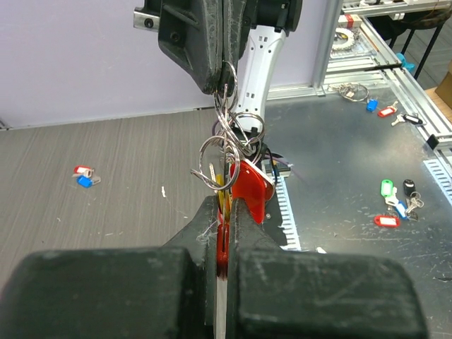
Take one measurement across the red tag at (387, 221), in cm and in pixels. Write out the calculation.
True size: about 5.0 cm
Edges: (374, 221), (399, 221)
Size in pixels = 399 - 374 = 25 px
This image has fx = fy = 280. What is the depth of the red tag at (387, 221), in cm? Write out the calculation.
Distance = focal length * true size / size in pixels = 280 * 5.0 / 25 = 56.0 cm
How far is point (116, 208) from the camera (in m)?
0.64
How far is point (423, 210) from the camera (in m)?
0.58
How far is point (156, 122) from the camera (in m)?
0.81
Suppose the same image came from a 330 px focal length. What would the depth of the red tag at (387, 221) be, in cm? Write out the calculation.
Distance = focal length * true size / size in pixels = 330 * 5.0 / 25 = 66.0 cm
